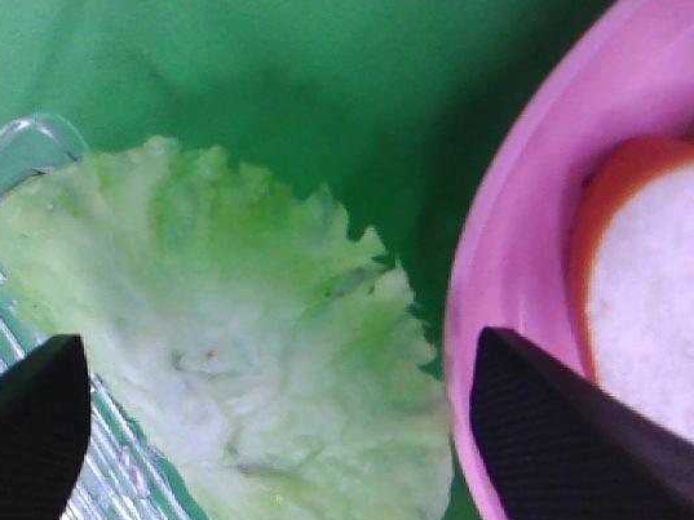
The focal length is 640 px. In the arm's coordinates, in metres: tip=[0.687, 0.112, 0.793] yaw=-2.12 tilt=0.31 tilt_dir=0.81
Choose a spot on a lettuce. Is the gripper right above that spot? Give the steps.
Lettuce: at (243, 352)
Going straight down, the gripper lands at: (290, 353)
Error right in the picture ≈ -0.010 m
Error up in the picture ≈ -0.001 m
Picture right, in the arm's axes = (cos(yaw), sin(yaw)) = (cos(-2.12), sin(-2.12)) = (-0.522, -0.853)
Picture up, in the arm's axes = (-sin(yaw), cos(yaw)) = (0.853, -0.522)
Move = error right × picture right + error up × picture up = -0.010 × (-0.522, -0.853) + (-0.001) × (0.853, -0.522) = (0.004, 0.009) m
Goal = tip + move = (0.687, 0.112) + (0.004, 0.009) = (0.691, 0.121) m
Length of the move = √(0.004² + 0.009²) = 0.010 m
Lined up (within 0.02 m)? 0.010 < 0.02, so yes
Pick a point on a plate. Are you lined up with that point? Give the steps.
Plate: at (518, 250)
Going straight down, the gripper lands at: (290, 353)
Error right in the picture ≈ 0.043 m
Error up in the picture ≈ 0.017 m
Picture right, in the arm's axes = (cos(yaw), sin(yaw)) = (cos(-2.12), sin(-2.12)) = (-0.522, -0.853)
Picture up, in the arm's axes = (-sin(yaw), cos(yaw)) = (0.853, -0.522)
Move = error right × picture right + error up × picture up = 0.043 × (-0.522, -0.853) + 0.017 × (0.853, -0.522) = (-0.008, -0.046) m
Goal = tip + move = (0.687, 0.112) + (-0.008, -0.046) = (0.679, 0.066) m
Length of the move = √((-0.008)² + (-0.046)²) = 0.047 m
Lined up (within 0.02 m)? 0.047 ≥ 0.02, so no
